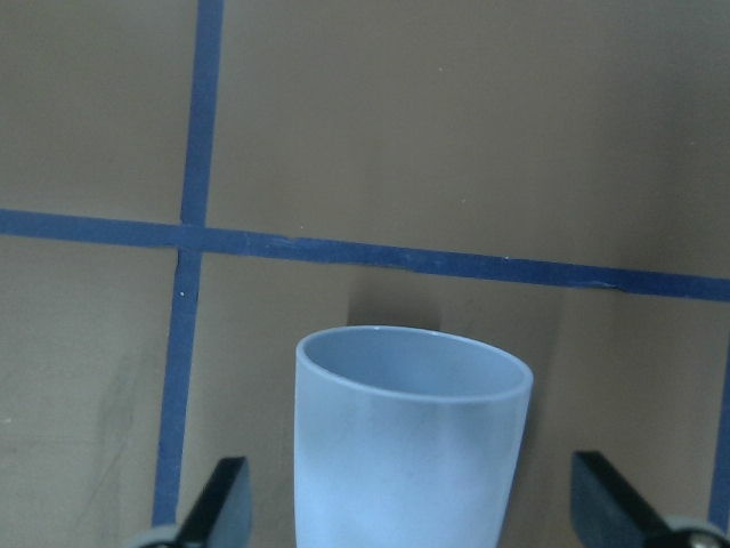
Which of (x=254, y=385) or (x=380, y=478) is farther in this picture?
(x=254, y=385)

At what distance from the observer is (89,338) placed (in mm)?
213

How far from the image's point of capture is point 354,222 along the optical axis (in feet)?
0.712

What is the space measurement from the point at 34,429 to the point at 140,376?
0.156 feet

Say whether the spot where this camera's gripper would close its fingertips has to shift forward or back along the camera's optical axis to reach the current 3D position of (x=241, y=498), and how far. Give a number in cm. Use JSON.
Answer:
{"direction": "back", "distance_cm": 2.3}

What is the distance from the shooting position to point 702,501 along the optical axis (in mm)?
231

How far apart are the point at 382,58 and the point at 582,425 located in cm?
17.5

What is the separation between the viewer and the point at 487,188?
0.220 meters

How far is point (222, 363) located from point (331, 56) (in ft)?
0.433

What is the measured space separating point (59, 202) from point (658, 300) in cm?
25.1

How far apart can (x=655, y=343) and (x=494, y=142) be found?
0.362ft

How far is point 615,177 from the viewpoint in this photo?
0.223 meters

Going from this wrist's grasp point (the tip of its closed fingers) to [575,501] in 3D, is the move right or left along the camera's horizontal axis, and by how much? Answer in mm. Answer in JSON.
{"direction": "right", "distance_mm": 44}

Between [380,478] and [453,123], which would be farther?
[453,123]

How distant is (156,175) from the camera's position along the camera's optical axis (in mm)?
212

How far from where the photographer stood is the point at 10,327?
0.211 metres

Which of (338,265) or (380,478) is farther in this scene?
(338,265)

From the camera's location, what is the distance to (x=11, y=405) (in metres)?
0.212

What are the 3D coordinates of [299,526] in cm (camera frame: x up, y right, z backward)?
(-8.5, -2.3, -17.9)

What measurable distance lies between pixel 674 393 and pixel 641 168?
0.320 feet

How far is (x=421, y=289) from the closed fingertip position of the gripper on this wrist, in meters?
0.080

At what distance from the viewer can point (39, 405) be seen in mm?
213

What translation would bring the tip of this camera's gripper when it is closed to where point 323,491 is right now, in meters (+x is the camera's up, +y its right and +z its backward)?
(-0.008, -0.025, 0.000)

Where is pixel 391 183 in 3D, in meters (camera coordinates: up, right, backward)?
(0.038, 0.010, -0.217)

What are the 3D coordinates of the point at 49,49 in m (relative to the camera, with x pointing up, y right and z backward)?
(0.089, -0.125, -0.208)
